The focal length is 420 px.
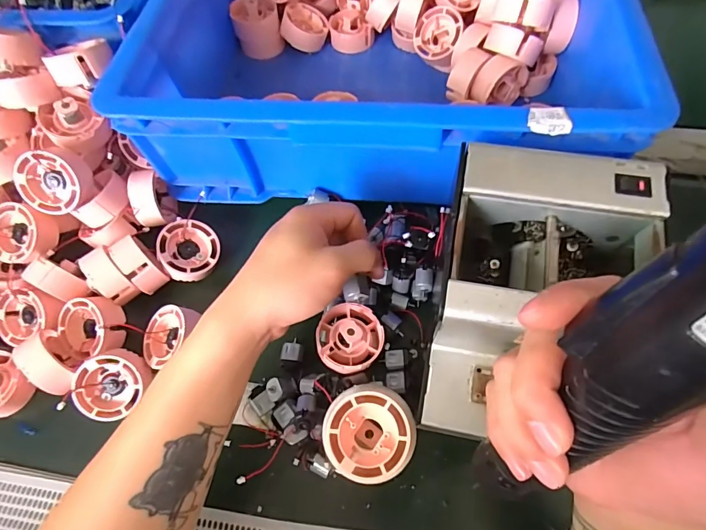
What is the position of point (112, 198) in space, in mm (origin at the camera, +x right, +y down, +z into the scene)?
(-225, -62, 397)

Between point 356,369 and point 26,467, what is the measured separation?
34.3 centimetres

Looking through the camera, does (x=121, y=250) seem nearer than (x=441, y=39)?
Yes

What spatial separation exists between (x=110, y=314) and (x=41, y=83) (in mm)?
215

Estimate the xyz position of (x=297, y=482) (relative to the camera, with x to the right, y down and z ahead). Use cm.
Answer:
(-4.5, 17.7, 33.5)

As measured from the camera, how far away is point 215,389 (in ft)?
0.850

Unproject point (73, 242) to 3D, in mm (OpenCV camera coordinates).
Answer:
(-264, -21, 399)

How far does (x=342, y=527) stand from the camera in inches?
12.77

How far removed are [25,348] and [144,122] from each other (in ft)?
0.688

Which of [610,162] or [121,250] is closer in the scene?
[610,162]

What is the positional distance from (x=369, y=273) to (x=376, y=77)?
0.296m

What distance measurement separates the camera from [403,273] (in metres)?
0.373

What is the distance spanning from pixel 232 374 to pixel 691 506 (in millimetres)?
233

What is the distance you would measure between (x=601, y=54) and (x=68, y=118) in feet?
1.538

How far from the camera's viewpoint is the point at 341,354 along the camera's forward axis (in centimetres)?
34.0

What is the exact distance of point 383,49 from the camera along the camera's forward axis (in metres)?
0.526

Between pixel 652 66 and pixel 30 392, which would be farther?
pixel 30 392

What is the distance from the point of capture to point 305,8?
0.525 metres

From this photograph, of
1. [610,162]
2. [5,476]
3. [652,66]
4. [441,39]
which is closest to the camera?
[610,162]

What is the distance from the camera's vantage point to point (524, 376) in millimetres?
164

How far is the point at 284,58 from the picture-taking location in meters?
0.525

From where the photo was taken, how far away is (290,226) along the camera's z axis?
0.918 feet

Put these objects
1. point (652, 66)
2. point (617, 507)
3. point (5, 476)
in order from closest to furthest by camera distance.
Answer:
point (617, 507) → point (652, 66) → point (5, 476)
